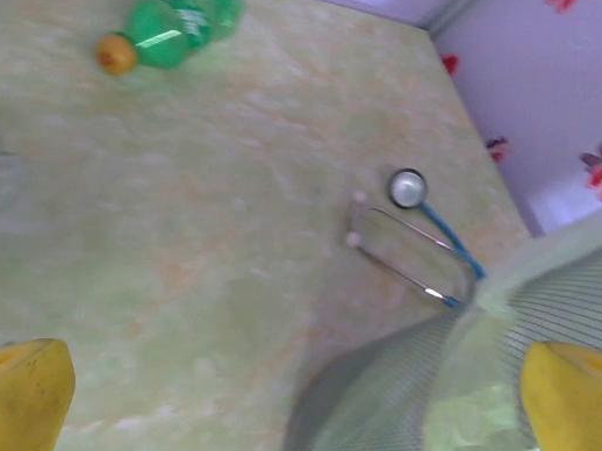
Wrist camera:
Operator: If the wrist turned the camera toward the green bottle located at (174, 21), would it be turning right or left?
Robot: left
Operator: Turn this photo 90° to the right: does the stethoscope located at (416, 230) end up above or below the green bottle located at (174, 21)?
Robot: below
